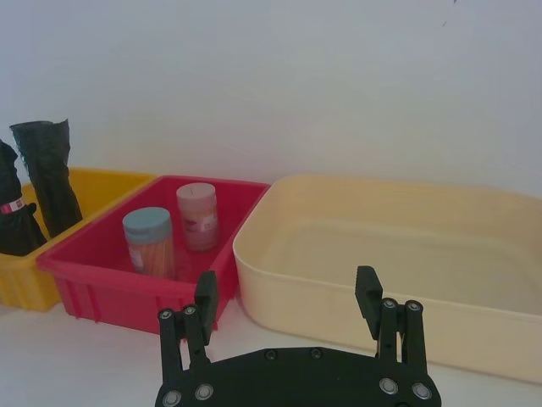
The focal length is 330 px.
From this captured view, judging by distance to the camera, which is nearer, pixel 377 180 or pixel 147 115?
pixel 377 180

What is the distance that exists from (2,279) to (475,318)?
431mm

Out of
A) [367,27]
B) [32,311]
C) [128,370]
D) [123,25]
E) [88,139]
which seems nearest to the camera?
[128,370]

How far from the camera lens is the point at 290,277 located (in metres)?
0.28

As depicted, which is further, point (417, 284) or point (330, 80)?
point (330, 80)

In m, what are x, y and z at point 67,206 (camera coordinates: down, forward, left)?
(0.004, 0.399, 0.248)

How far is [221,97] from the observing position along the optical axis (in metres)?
0.51

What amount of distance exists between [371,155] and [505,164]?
0.17 metres

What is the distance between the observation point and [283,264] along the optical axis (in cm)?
41.6

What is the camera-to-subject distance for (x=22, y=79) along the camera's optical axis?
574mm

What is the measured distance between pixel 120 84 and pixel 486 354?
59.7cm

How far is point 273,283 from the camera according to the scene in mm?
285

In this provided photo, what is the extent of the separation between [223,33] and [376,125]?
25.0cm

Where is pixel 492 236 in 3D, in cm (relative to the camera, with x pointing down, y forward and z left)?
(4.3, 42.3, -28.2)

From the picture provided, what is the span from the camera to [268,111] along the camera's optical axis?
0.50 metres

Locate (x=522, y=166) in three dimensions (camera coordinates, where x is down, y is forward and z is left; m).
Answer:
(-0.048, 0.429, -0.326)

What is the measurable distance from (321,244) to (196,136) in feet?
0.90

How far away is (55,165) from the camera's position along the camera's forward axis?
37.5 cm

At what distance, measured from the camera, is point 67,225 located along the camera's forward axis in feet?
1.33

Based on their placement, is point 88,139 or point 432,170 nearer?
point 432,170

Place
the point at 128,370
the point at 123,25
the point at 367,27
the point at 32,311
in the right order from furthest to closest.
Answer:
the point at 123,25 > the point at 367,27 > the point at 32,311 > the point at 128,370

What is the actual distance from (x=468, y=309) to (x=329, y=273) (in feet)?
0.57

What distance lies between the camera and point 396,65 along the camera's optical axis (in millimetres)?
422
